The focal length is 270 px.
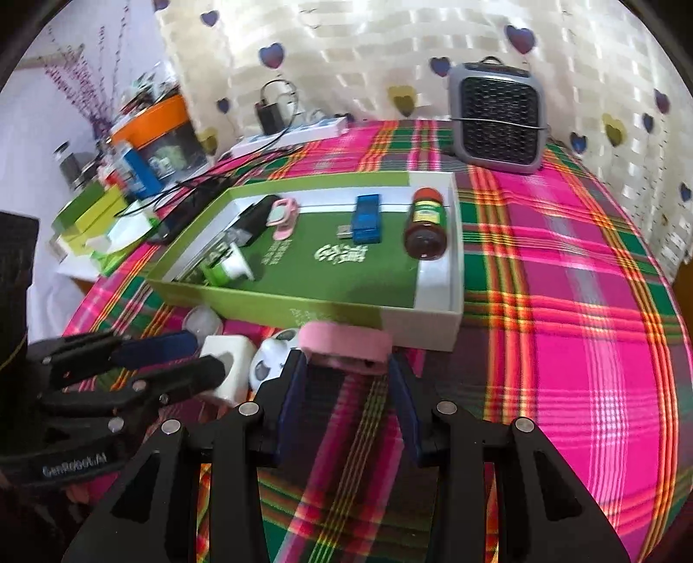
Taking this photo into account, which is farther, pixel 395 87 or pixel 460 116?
pixel 395 87

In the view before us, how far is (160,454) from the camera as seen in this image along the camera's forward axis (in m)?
0.05

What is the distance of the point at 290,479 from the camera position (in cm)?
10.4

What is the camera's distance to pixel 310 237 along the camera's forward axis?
8.76 inches

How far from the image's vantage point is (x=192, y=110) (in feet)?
1.39

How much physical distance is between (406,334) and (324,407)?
5.6 centimetres

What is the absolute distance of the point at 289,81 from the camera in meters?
0.44

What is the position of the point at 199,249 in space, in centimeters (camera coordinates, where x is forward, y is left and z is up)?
(24.0, 14.8, 4.2)

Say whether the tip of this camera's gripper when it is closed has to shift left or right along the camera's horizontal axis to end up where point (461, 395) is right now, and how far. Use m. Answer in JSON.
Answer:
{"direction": "right", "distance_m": 0.057}

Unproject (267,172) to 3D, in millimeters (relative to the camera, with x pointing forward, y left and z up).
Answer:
(368, 118, 182)

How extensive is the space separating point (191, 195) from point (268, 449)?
1.434 ft

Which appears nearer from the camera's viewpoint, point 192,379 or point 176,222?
point 192,379

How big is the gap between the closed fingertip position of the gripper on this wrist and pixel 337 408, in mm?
24

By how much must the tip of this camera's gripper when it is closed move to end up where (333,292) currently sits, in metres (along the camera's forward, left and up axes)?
(0.048, 0.008, 0.035)

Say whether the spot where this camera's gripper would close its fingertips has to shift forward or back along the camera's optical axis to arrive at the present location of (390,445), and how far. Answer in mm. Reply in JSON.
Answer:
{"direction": "back", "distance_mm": 21}

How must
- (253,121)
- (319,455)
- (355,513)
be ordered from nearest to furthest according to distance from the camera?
(355,513) → (319,455) → (253,121)

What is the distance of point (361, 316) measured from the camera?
0.13 meters

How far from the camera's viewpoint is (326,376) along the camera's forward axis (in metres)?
0.14

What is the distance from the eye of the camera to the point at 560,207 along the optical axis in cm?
19.6

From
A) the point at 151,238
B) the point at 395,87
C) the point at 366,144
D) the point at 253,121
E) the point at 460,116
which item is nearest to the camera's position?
the point at 460,116

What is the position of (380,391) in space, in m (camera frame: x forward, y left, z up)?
(0.129, -0.019, -0.051)

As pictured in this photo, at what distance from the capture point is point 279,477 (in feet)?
0.34

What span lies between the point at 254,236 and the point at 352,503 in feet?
0.73

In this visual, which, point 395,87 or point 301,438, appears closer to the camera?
point 301,438

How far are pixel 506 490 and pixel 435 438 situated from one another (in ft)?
0.10

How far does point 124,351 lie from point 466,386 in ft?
0.63
